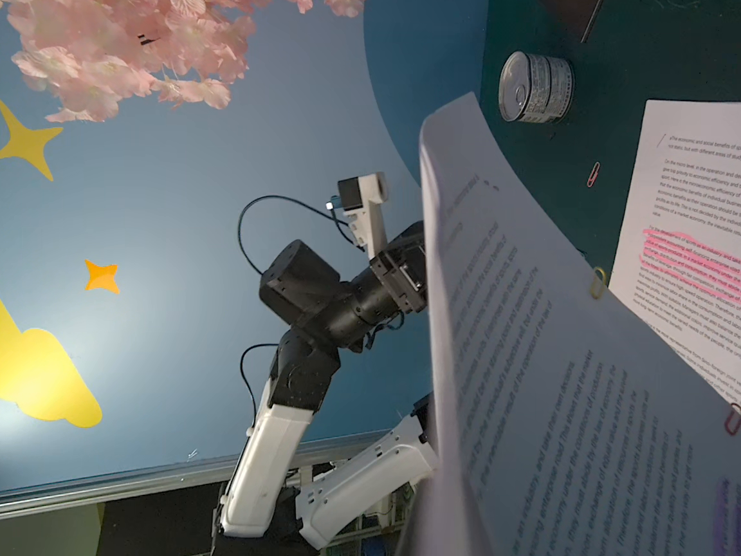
[request] How far should the jaws open to grab the tin can in centimeters?
[reply] 9.0 centimetres.
[request] Depth comparison between the tin can and the page at (x=675, y=549): which is farther?
[reply] The tin can.
